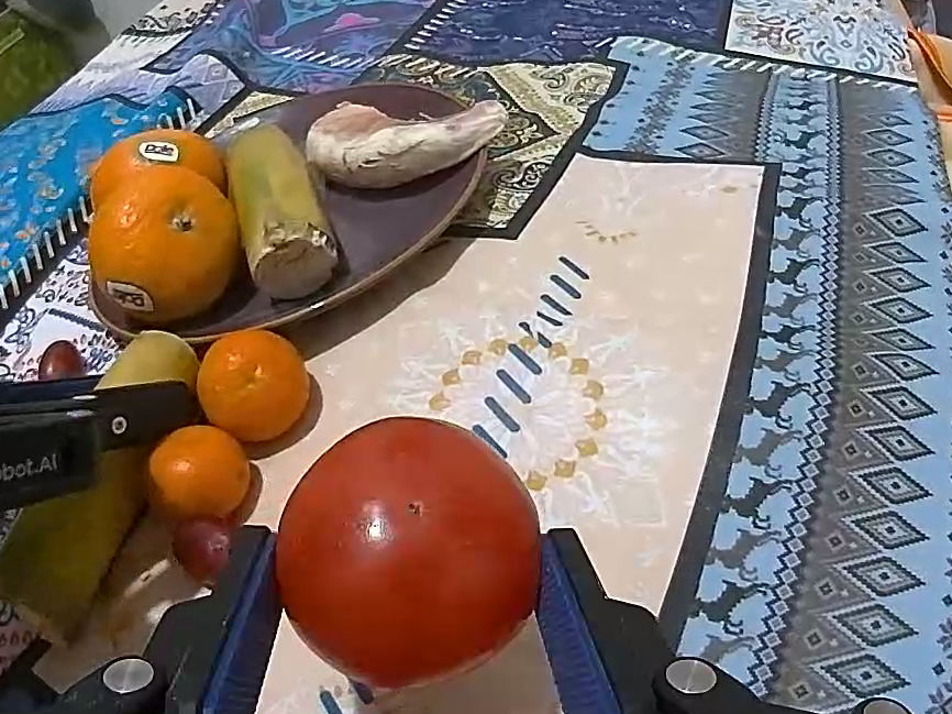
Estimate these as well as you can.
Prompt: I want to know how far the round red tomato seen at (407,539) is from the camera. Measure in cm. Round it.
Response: The camera sees the round red tomato seen at (407,539) at a depth of 10 cm.

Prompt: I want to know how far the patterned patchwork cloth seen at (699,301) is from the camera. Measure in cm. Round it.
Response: The camera sees the patterned patchwork cloth seen at (699,301) at a depth of 22 cm.

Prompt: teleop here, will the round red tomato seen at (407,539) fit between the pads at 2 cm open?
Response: No

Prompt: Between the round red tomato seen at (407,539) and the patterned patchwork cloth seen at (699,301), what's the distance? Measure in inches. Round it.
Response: The round red tomato seen at (407,539) and the patterned patchwork cloth seen at (699,301) sit about 6 in from each other.

